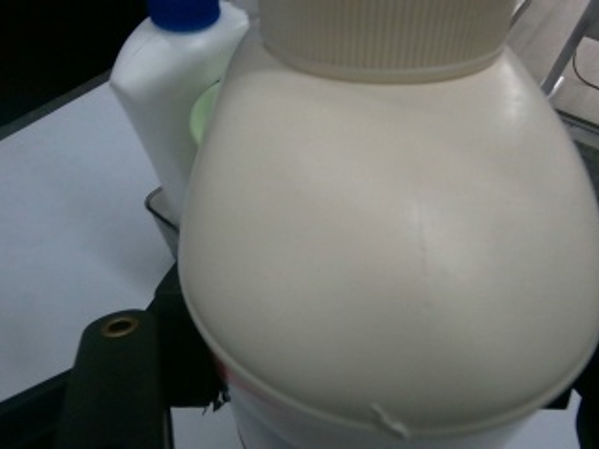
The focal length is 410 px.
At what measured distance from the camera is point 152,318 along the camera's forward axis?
75 mm

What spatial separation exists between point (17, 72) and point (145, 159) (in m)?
1.097

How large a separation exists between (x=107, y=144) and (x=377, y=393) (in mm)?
475

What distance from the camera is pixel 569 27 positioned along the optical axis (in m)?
1.799

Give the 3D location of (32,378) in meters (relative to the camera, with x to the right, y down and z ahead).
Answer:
(-0.201, 0.116, 0.312)

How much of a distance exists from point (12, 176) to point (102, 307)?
0.654 ft

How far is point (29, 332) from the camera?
334 mm

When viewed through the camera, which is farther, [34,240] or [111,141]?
[111,141]

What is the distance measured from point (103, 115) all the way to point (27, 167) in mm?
102

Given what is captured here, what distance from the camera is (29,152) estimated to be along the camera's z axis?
0.453 meters

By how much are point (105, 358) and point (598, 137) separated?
5.777ft

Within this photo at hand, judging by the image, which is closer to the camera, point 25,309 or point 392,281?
point 392,281

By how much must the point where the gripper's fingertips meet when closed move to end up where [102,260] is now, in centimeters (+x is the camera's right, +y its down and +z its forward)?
(-19.0, 2.6, 26.0)

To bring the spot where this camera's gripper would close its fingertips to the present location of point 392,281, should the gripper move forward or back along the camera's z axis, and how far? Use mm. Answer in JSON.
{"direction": "back", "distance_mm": 57}

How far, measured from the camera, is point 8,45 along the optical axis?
3.849 feet

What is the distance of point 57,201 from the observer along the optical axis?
41.3cm

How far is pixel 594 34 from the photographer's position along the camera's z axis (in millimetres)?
1315

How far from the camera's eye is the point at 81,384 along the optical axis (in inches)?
2.38

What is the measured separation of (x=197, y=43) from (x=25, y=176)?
33.6cm

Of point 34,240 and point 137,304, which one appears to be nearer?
point 137,304

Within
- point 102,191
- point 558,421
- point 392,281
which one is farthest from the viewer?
point 102,191

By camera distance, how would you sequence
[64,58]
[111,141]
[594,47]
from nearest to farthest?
[111,141], [64,58], [594,47]

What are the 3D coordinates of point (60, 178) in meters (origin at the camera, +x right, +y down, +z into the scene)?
(-0.247, -0.048, 0.430)

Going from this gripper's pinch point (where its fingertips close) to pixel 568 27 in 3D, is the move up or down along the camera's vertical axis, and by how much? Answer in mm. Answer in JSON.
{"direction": "up", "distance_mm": 912}

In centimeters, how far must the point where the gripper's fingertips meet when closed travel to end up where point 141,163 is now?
38.5

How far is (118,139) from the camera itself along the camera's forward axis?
1.526 ft

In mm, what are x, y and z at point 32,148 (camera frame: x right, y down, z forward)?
(-293, -83, 457)
